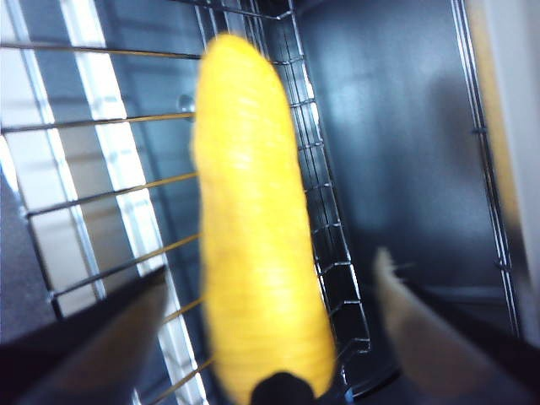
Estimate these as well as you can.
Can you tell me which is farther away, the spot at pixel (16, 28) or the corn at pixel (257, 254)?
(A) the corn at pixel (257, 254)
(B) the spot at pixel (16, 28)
(B)
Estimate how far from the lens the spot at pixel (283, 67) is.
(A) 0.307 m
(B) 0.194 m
(A)
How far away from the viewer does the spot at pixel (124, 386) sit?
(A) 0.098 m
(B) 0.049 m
(A)
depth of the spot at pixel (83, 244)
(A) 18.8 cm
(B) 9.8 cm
(A)
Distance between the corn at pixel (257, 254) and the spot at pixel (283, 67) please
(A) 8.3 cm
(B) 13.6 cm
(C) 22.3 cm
(C)
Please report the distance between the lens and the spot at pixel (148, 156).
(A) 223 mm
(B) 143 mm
(A)
